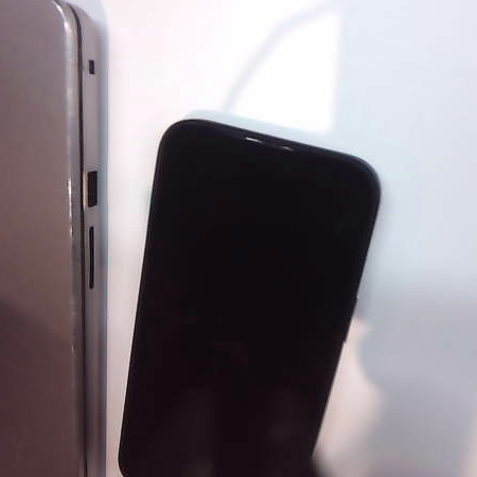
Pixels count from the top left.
| gap fingertips the phone at [250, 297] | 9 centimetres |
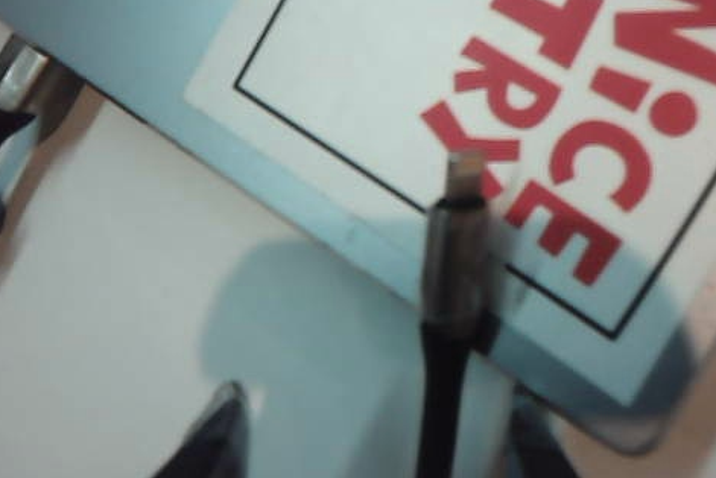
| gap fingertips the sticker at [578, 34] | 6 centimetres |
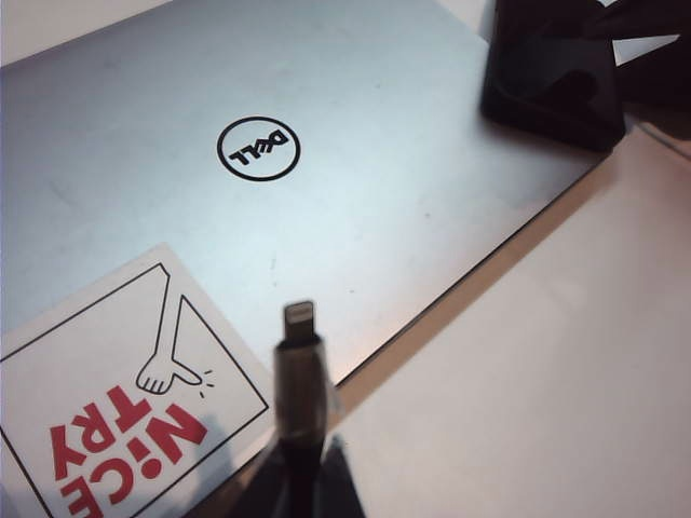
| gap fingertips the silver Dell laptop at [271, 162] | 17 centimetres |
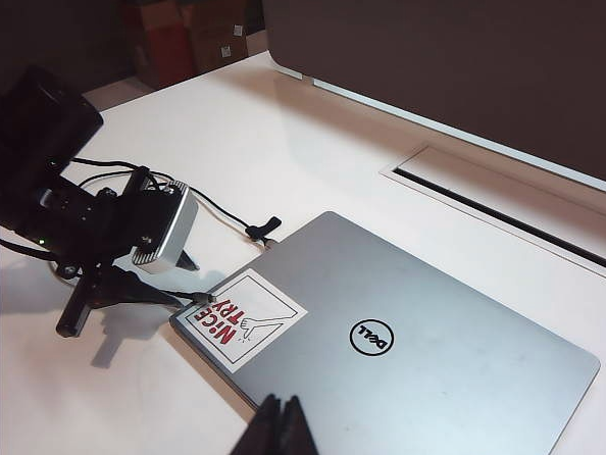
| gap fingertips the laptop at [403, 348] | 33 centimetres |
